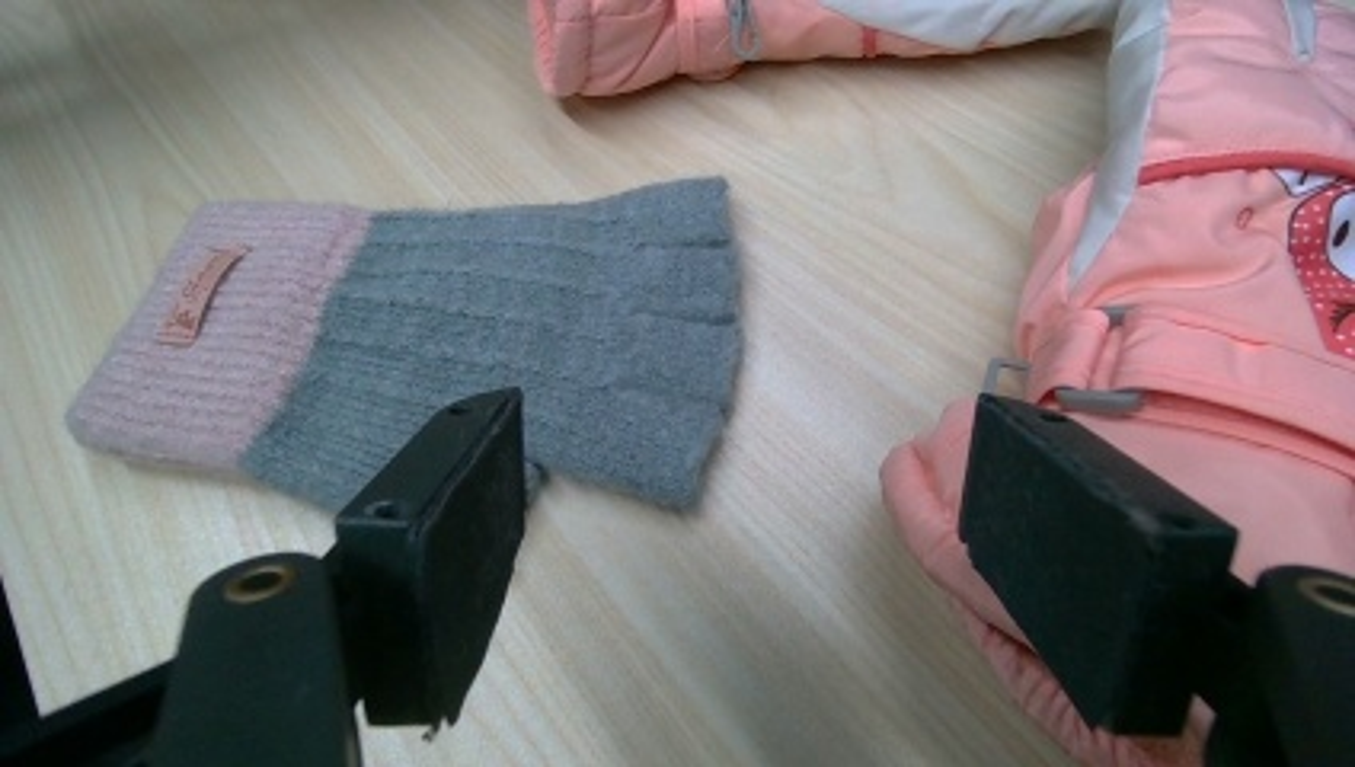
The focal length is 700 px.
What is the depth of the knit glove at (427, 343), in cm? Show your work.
True span ≈ 15.7 cm
Edge pixels: (113, 343), (739, 343)
Apparent span = 739 - 113 = 626 px
Depth = focal length × true span / apparent span = 700 × 15.7 / 626 = 17.6 cm
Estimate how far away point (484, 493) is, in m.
0.08
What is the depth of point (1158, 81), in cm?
14.1
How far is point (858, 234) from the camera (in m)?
0.19
